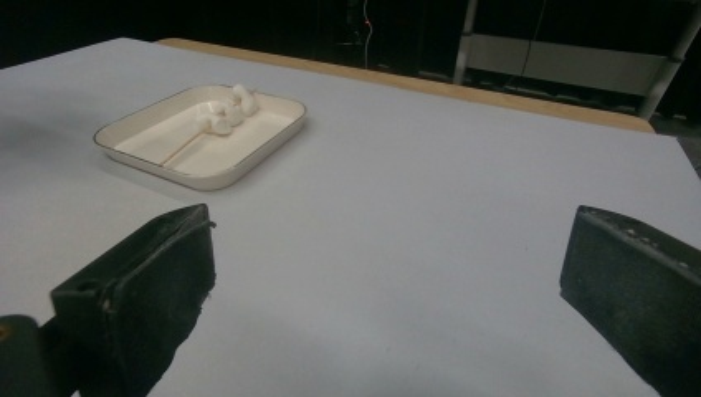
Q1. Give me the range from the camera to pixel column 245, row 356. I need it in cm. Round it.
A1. Approximately 17 centimetres.

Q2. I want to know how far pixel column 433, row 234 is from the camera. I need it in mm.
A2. Approximately 242 millimetres.

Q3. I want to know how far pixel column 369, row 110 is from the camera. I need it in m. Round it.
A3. Approximately 0.40 metres.

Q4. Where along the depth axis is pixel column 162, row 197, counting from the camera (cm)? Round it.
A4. Approximately 27 centimetres.

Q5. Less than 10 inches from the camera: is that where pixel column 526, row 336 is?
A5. Yes.

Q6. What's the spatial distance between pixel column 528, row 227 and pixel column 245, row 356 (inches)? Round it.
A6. Approximately 8 inches.

